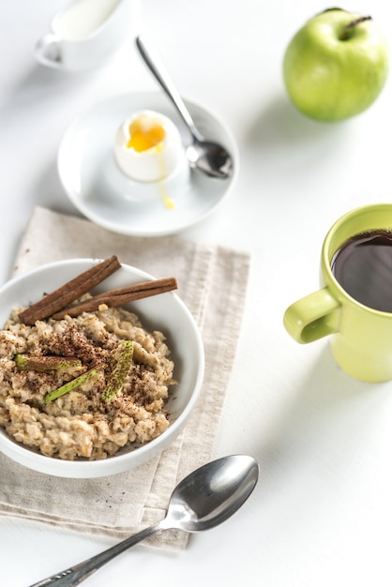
Q1. Can I get the width of the white saucer @ x=125, y=193, in metres?
A1. 0.131 metres

Q2. Before I do anything, I need to know how wide the cinnamon stick @ x=119, y=296 is. In metres, please.
A2. 0.011 metres

Q3. How long would the cinnamon stick @ x=119, y=296 be if I held it up to a ruler, in metres?
A3. 0.087 metres

Q4. Compared to 0.034 metres, is the soft boiled egg wider?
A4. Yep

Q5. The green apple: how wide, in metres?
A5. 0.077 metres

